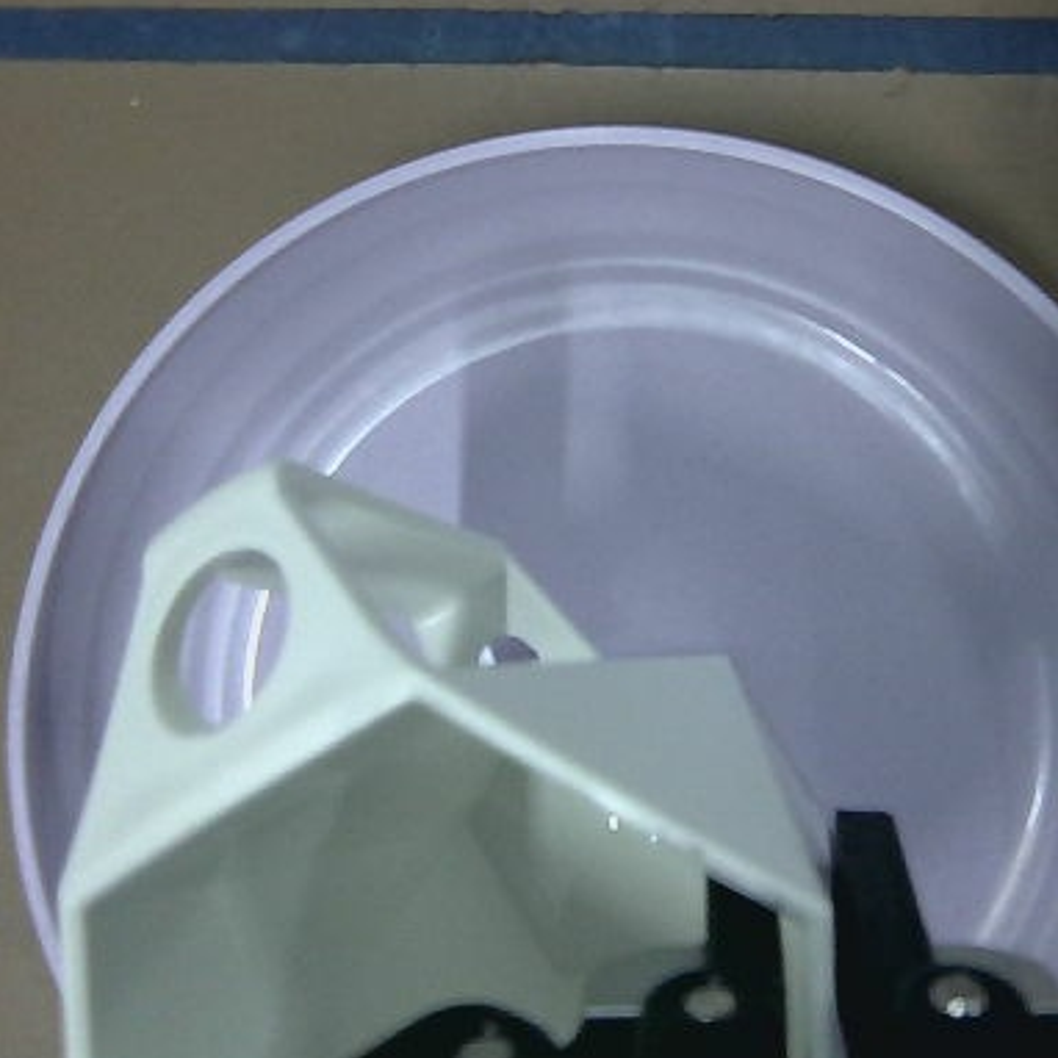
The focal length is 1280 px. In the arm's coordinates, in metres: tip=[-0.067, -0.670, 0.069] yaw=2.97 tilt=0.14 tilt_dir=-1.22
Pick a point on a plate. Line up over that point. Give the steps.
Plate: pixel (757, 411)
Where the gripper would land: (811, 754)
Offset right in the image ≈ -0.008 m
Offset up in the image ≈ 0.060 m
Image right, in the arm's axes = (cos(yaw), sin(yaw)) = (cos(2.97), sin(2.97)) = (-0.985, 0.171)
Image up, in the arm's axes = (-sin(yaw), cos(yaw)) = (-0.171, -0.985)
Move = offset right × image right + offset up × image up = -0.008 × (-0.985, 0.171) + 0.060 × (-0.171, -0.985) = (-0.002, -0.060) m
Goal = tip + move = (-0.067, -0.670) + (-0.002, -0.060) = (-0.069, -0.730) m
Distance to move = √((-0.002)² + (-0.060)²) = 0.060 m
Lined up before moving (within 0.02 m)? 0.060 ≥ 0.02, so no
